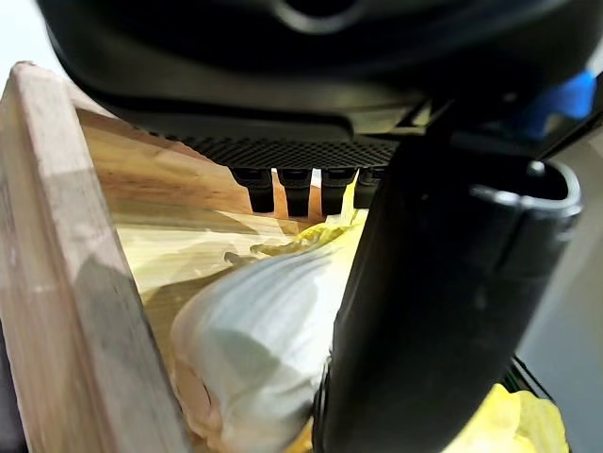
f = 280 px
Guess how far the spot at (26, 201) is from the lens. 7.7 cm.
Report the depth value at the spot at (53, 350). 6.9 cm.
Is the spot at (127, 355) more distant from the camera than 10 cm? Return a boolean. False
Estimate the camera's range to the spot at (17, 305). 8.8 cm.
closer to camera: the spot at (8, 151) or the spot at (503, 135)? The spot at (503, 135).
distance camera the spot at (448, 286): 5.0 cm.
